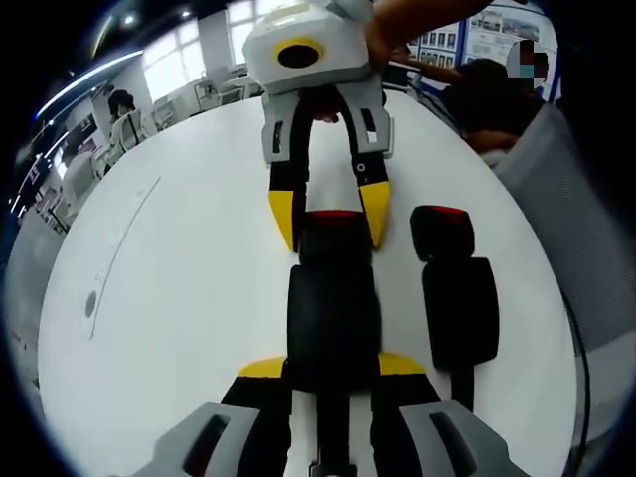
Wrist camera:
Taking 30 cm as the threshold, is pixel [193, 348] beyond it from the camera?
no
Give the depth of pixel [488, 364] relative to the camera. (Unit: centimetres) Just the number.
10.6
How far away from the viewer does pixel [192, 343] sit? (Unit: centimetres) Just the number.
12.7
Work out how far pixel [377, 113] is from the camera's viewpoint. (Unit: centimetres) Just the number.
12.2
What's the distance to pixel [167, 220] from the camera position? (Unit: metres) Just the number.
0.205
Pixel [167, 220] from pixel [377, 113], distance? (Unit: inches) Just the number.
10.1
